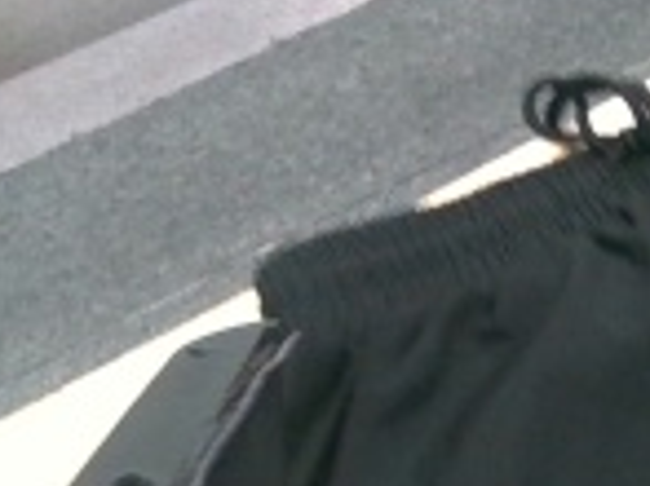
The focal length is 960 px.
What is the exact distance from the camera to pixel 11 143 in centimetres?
142.6

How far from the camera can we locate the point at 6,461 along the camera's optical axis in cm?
35.4

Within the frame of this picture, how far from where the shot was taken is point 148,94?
1435 millimetres

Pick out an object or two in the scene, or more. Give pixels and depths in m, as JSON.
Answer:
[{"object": "fabric", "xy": [546, 470], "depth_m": 0.282}, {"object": "drawstring", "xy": [581, 108], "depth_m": 0.386}]

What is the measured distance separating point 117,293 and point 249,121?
31.2cm

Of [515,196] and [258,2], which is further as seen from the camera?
[258,2]

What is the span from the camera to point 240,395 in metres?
0.090

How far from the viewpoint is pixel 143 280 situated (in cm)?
120.3

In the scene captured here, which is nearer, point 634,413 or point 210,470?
point 210,470

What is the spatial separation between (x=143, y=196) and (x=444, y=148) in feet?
1.298

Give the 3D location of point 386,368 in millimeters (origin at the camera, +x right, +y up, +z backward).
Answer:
(21, -43, -322)

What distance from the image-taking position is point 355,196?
1.217 m

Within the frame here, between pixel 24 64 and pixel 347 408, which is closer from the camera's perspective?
pixel 347 408

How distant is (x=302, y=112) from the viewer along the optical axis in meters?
1.338

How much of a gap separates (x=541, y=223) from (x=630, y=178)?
39 mm

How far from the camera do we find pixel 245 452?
0.087m

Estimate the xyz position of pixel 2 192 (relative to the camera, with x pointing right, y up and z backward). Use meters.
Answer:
(-0.428, 0.064, -1.365)

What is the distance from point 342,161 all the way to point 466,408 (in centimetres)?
97.1
